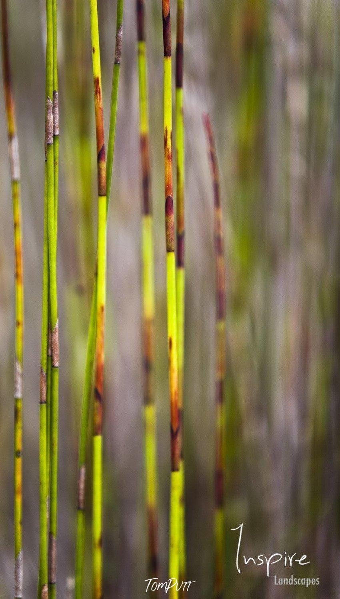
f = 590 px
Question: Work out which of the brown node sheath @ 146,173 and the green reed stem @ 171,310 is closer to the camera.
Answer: Weighing the brown node sheath @ 146,173 against the green reed stem @ 171,310 for camera distance, the nearer is the green reed stem.

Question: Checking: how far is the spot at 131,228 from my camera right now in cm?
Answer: The estimated depth of the spot at 131,228 from the camera is 27.6 cm.

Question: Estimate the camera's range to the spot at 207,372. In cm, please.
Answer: The distance from the camera to the spot at 207,372 is 28.1 cm.

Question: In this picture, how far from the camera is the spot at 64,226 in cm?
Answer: The camera is separated from the spot at 64,226 by 27.5 cm.

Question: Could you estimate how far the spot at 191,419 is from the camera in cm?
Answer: The spot at 191,419 appears at a camera distance of 28.1 cm.

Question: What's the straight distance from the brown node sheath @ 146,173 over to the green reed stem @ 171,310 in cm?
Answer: From the brown node sheath @ 146,173 to the green reed stem @ 171,310 it is 7.7 cm.

